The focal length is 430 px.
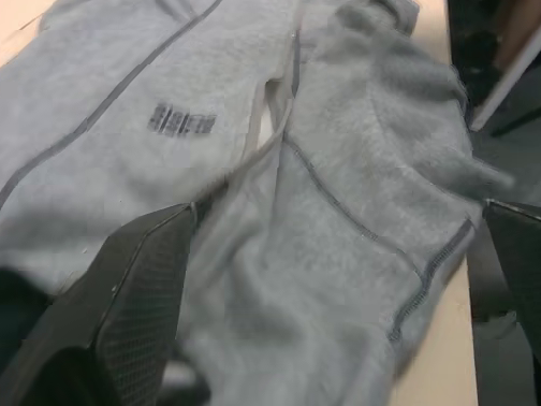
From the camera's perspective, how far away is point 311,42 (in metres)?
0.358

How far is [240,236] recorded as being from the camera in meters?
0.215

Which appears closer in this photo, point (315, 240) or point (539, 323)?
point (539, 323)

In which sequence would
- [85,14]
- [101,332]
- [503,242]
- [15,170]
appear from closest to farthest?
[101,332]
[503,242]
[15,170]
[85,14]

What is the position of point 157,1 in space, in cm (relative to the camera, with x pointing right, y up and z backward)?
(-9.6, 17.1, -35.5)

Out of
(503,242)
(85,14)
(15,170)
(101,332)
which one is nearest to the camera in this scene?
(101,332)

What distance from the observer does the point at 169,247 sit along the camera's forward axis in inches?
3.40

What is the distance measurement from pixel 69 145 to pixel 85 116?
26mm

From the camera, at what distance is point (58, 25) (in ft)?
1.056

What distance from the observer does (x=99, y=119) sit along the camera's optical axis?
25.2 cm

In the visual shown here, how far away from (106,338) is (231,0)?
0.405 metres

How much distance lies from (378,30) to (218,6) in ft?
0.484

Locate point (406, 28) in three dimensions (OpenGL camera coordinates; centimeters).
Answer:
(14.2, 18.3, -42.8)

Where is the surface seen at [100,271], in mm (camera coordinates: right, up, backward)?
(-27, -11, -70)

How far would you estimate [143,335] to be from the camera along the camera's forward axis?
0.234ft

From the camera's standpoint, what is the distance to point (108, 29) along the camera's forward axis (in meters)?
0.322

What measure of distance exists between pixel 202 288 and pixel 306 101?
0.164 metres

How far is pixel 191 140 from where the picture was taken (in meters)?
0.254

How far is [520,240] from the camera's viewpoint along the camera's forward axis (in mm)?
85

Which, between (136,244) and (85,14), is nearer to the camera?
(136,244)

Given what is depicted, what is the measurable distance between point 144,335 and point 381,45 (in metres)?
0.317

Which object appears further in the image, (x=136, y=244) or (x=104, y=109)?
(x=104, y=109)
